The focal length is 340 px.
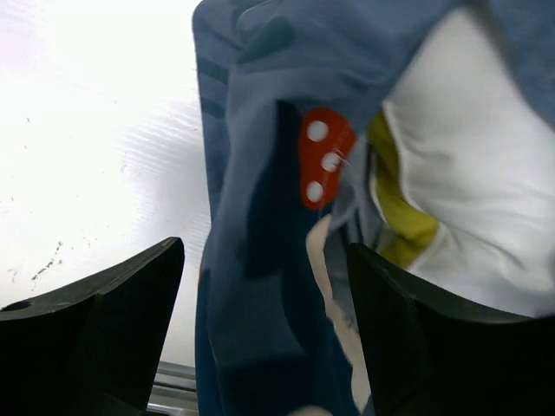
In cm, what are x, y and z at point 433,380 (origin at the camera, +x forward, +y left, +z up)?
(6.7, -3.1, -3.3)

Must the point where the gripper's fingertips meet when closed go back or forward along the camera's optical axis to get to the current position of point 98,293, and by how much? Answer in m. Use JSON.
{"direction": "back", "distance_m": 0.063}

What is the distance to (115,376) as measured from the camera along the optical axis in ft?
0.299

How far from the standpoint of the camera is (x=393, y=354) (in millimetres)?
90

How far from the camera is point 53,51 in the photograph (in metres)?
0.203

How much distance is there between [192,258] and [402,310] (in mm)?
201

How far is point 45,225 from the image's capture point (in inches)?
9.37

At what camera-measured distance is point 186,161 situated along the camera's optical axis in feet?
0.767

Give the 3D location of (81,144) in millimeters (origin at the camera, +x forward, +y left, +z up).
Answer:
(222, 129, 44)

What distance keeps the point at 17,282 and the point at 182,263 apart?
7.10 inches

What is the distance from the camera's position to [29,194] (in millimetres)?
230

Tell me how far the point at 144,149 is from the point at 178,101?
0.129ft

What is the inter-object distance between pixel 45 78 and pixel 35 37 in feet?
0.073

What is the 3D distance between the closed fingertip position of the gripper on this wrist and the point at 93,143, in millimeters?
150

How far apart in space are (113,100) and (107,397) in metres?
0.185

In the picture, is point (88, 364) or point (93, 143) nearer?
point (88, 364)

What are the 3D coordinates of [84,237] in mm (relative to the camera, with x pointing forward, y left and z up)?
(244, 139, -19)

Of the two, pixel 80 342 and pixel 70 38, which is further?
pixel 70 38

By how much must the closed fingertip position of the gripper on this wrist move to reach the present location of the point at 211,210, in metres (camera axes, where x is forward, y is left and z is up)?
(0.095, 0.041, 0.017)

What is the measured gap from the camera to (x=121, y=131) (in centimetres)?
22.2

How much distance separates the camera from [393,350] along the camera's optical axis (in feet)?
0.294

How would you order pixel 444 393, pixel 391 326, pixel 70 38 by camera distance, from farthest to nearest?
pixel 70 38 > pixel 391 326 > pixel 444 393

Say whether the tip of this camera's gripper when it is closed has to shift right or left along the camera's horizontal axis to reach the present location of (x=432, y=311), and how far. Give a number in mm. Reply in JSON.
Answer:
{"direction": "right", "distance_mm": 39}

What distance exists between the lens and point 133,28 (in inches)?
8.01

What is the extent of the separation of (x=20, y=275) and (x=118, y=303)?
0.215 m

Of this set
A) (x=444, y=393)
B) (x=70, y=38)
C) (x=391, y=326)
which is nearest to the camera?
(x=444, y=393)
